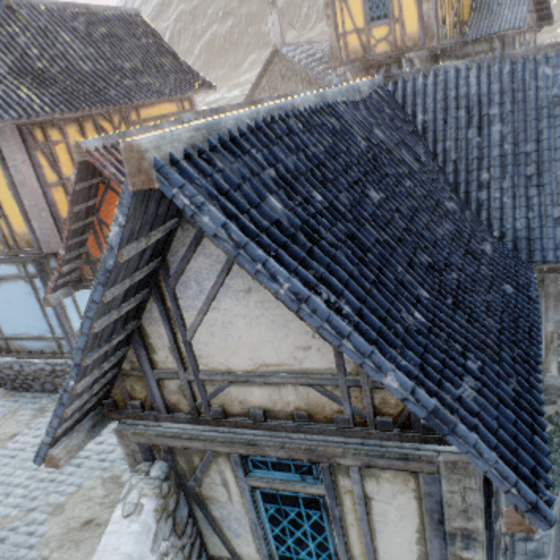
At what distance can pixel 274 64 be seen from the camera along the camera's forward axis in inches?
1256

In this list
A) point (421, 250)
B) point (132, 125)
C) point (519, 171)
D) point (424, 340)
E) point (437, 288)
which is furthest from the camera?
point (132, 125)

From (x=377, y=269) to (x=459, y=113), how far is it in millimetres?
5823

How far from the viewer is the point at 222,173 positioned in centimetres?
399

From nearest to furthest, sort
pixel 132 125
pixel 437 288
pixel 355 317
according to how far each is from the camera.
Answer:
1. pixel 355 317
2. pixel 437 288
3. pixel 132 125

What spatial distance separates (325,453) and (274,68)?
30.9m

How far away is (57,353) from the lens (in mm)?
14162

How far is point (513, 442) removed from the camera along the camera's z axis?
379 centimetres

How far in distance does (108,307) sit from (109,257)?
68cm

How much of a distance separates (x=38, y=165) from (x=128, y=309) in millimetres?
9152

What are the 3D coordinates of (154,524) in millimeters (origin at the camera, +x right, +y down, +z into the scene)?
(-1269, 2490, 5057)

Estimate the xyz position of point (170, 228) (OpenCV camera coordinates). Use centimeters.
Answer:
(-95, -43, 451)

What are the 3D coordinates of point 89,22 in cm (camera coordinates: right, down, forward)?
(-580, -783, 1647)

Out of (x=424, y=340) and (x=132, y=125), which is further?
(x=132, y=125)

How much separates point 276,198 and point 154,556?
12.2 ft

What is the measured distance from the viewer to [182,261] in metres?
4.76

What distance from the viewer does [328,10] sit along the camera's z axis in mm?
19413

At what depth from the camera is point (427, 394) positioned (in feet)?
12.1

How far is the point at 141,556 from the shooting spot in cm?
474

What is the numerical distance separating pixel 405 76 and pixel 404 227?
202 inches

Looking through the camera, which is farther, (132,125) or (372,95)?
(132,125)

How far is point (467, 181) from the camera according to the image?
8.70 metres

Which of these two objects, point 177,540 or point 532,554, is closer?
point 177,540
